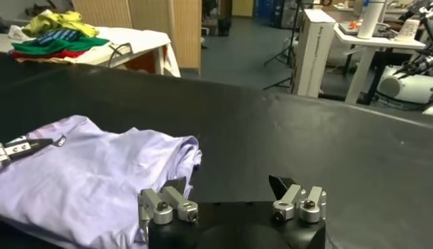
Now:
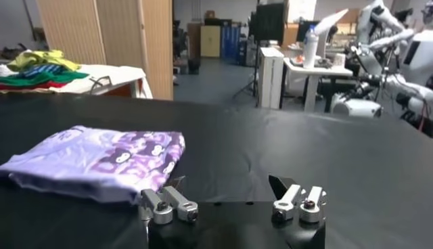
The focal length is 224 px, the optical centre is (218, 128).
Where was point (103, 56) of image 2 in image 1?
[128, 15]
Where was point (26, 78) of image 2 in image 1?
[40, 45]
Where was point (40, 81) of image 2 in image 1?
[55, 50]
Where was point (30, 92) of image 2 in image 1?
[46, 61]
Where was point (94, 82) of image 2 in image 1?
[113, 50]
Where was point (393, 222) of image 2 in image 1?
out of view
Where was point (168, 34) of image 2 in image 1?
out of view
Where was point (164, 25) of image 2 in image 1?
out of view
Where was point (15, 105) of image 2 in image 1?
[27, 79]
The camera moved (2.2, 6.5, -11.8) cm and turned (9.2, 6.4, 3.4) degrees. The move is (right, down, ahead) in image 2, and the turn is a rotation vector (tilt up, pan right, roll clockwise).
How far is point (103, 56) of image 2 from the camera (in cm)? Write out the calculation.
In image 1: (128, 15)
Lens distortion: small
With the camera's turn undone = (128, 15) rotated by (-9.2, -6.4, -3.4) degrees = (99, 59)
Disparity in x = 99 - 103 = -4 px, too small to triangulate
Estimated depth ≈ 238.7 cm
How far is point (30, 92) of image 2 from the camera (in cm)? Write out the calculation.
In image 1: (46, 61)
Lens distortion: small
With the camera's turn undone = (46, 61) rotated by (-9.2, -6.4, -3.4) degrees = (6, 106)
Disparity in x = 6 - 30 = -24 px
Pixels from centre = 6 - 218 = -212 px
Depth = (focal length × move right - pixels from centre × move ahead) / disparity = (224 × 2.2 - (-212) × (-11.8)) / (-24) = (492.8 - 2501.6) / (-24) = -2008.8 / (-24) = 83.7 cm
